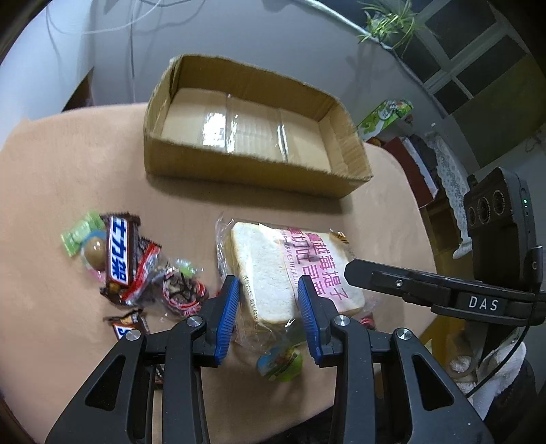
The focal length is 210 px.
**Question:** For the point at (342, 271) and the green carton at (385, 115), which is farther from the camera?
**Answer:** Probably the green carton at (385, 115).

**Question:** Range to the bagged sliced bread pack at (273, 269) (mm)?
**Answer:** It's about 129 mm away.

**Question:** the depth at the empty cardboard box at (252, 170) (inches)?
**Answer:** Roughly 7.4 in from the viewpoint.

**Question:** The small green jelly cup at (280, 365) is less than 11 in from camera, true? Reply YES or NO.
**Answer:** YES

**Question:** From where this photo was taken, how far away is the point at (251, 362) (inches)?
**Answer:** Looks like 6.5 in.

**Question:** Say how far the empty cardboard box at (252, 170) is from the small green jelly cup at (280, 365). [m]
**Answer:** Somewhere around 0.180 m.

